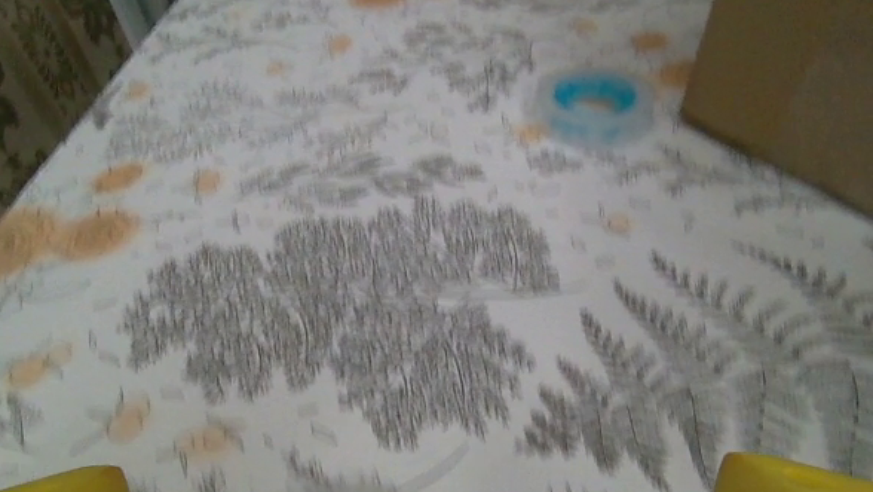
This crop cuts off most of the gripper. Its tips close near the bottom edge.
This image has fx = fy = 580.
For this frame, decide whether the end effector is aligned with the small blue roll at 594,109 to within 49 mm. (Y/N) N.
How far do the fingertips need to slide left or right to match up with the box at 781,86? Answer in mm. Right 133 mm.
By how much should the gripper move forward to bring its tips level with the small blue roll at 594,109? Answer in mm. 188 mm.
How far forward must the end effector still travel before its fingertips draw even with the box at 781,86? Answer in mm. 147 mm.
